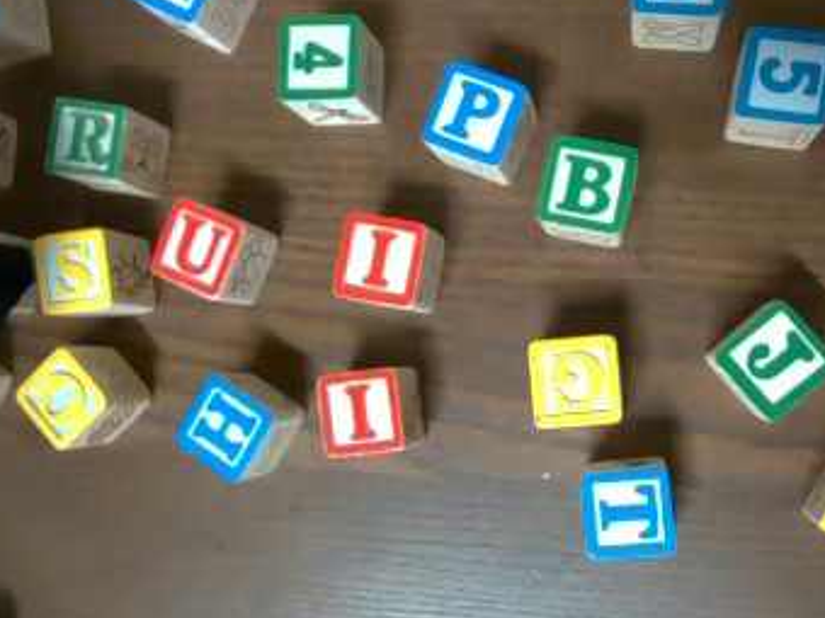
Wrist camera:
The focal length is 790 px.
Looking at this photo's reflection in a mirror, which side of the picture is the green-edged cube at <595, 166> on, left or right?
left
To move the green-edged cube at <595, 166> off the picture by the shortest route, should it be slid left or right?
right
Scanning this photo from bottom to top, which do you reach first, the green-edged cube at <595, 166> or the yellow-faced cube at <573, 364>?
the yellow-faced cube
